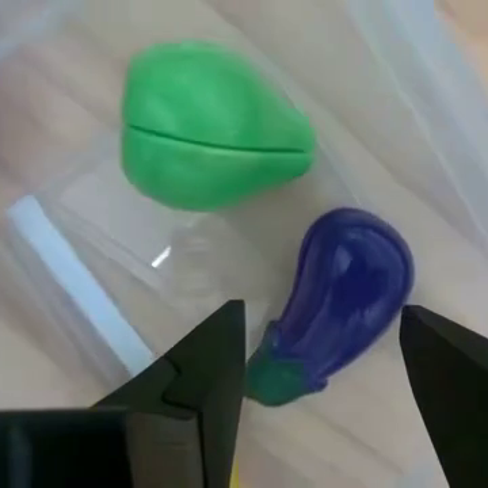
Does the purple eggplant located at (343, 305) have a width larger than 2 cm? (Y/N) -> Y.
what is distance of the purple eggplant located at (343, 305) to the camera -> Roughly 13.4 cm.
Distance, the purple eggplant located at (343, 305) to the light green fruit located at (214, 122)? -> Roughly 6.5 cm.
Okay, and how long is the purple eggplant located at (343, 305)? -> Roughly 6.7 cm.
